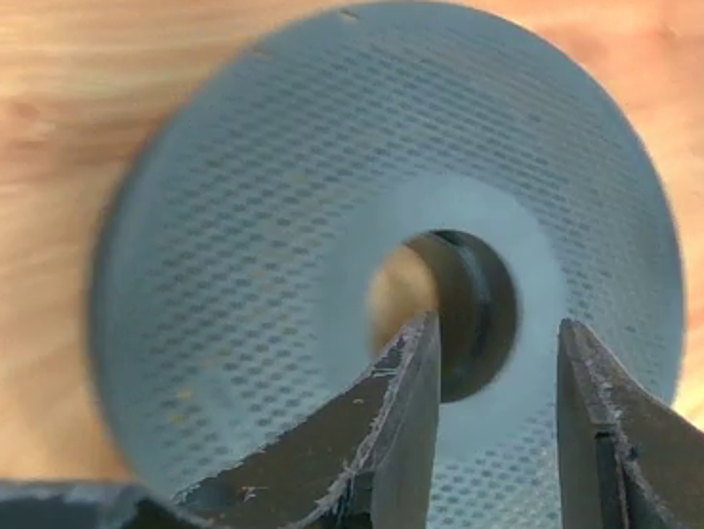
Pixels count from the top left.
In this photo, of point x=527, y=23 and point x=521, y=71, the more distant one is point x=527, y=23.
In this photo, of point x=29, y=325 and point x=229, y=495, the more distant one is point x=29, y=325.
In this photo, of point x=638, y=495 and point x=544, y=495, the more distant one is point x=544, y=495.
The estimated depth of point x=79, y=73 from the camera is 29 centimetres.
